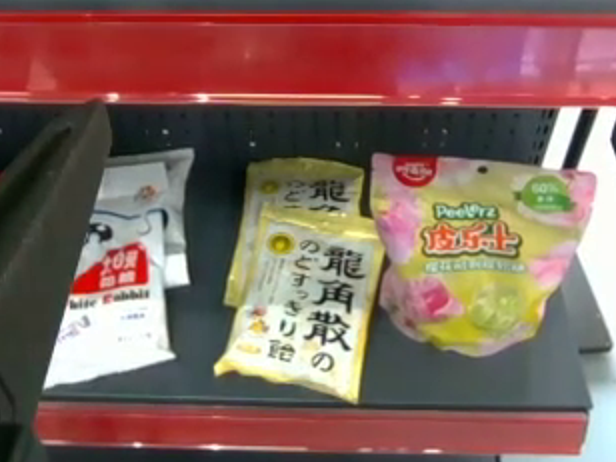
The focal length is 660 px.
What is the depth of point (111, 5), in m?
0.274
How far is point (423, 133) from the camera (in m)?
0.740
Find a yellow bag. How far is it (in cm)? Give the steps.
Pixel: (299, 335)
Opposite edges: (250, 288), (370, 312)
Apparent size = sqrt((370 - 250)^2 + (312 - 288)^2) = 122 px
True size ≈ 11.7 cm
Distance = focal length * true size / apparent size = 660 * 11.7 / 122 = 63.3 cm
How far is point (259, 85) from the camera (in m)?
0.277
